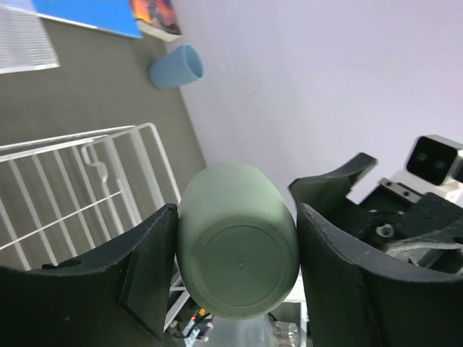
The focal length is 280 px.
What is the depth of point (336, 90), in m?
0.663
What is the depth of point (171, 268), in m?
0.130
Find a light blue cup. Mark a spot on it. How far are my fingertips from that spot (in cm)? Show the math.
Where the fingertips would meet: pixel (237, 210), depth ~ 14.9 cm
Light blue cup: pixel (179, 68), depth ~ 58.6 cm
Ahead = object depth - fingertip depth = 58.6 - 14.9 = 43.7 cm
Right of the fingertips ~ -11.8 cm
Down from the fingertips ~ -23.9 cm
Straight-line distance = sqrt(ahead**2 + right**2 + down**2) = sqrt(43.7**2 + (-11.8)**2 + (-23.9)**2) = 51.2 cm
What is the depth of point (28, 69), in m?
0.375
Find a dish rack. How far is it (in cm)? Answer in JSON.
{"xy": [76, 189], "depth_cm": 40.8}
